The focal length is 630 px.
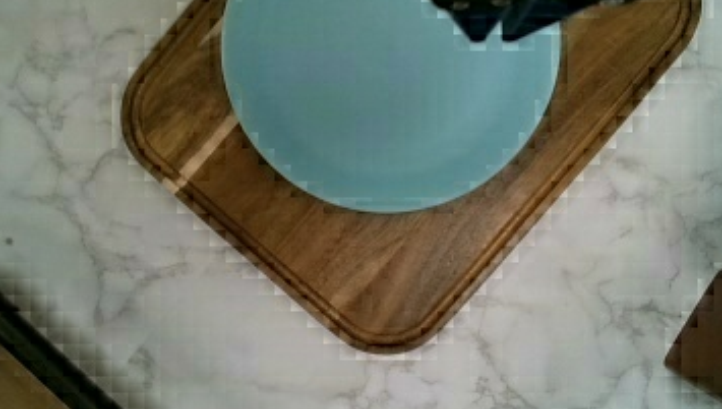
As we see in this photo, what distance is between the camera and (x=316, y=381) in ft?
1.64

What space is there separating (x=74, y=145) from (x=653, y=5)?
47.3 cm

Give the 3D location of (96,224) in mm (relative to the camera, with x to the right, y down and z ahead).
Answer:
(-216, 16, 519)

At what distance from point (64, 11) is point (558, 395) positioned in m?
0.51

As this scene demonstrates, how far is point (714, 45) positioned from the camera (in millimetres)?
483

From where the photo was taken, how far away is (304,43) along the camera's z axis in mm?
487

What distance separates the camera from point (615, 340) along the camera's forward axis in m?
0.48

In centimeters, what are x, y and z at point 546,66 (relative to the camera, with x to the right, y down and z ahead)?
(13.7, -10.2, 46.0)

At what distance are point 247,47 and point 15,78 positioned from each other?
20.5cm

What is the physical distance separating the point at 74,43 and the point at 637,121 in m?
0.46

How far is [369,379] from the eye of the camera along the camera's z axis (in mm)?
497

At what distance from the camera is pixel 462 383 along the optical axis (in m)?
0.49

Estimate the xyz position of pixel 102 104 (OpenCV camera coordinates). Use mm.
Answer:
(-212, -82, 521)

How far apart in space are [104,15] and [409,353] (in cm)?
37.2

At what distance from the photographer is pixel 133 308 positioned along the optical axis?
0.52 m

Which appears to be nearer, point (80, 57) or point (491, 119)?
point (491, 119)

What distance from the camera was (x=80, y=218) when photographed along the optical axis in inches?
20.49

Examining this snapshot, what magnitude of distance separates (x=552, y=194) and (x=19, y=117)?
43.7 centimetres

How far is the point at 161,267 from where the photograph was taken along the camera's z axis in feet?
1.69

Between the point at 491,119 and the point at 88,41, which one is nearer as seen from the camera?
the point at 491,119
